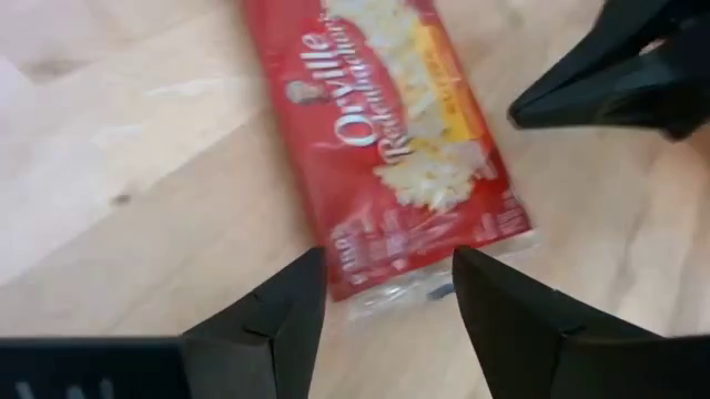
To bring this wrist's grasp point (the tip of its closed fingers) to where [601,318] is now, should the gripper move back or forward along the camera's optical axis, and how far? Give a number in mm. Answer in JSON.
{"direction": "back", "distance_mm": 48}

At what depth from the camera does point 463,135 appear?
172 mm

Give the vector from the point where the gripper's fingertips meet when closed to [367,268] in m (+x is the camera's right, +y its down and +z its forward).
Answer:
(-0.006, 0.006, 0.030)

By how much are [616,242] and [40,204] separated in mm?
268

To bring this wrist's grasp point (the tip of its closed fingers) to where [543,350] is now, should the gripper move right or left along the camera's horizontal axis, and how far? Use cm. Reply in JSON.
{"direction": "right", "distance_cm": 2.2}

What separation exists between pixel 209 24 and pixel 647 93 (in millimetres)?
188

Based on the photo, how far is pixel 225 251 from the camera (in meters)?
0.12

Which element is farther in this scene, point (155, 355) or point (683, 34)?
point (683, 34)

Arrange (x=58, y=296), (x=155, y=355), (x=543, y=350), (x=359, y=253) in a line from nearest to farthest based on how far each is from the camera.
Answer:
1. (x=155, y=355)
2. (x=543, y=350)
3. (x=58, y=296)
4. (x=359, y=253)

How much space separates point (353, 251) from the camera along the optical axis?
0.456ft

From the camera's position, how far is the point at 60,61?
12.1cm

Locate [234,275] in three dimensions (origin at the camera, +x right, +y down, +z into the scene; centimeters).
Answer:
(-4.3, 2.5, 12.4)

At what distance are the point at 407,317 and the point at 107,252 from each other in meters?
0.11

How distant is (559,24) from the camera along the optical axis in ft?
0.82

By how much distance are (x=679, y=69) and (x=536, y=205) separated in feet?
0.26

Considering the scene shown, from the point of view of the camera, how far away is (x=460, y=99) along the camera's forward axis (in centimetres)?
17.8

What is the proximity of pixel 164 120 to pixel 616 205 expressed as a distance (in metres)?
0.25

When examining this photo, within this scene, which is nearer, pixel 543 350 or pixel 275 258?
pixel 543 350

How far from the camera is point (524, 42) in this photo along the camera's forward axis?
0.23 m

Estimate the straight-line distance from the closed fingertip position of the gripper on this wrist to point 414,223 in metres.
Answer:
0.04

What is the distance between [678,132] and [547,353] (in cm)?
17.2

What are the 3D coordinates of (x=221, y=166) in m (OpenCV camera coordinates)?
(-0.051, -0.014, 0.133)

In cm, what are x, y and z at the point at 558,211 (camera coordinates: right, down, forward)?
(11.0, 0.4, 19.6)

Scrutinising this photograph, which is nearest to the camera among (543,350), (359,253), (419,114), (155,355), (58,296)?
(155,355)

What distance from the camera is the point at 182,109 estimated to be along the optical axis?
0.13 metres

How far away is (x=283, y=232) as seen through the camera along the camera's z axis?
0.443ft
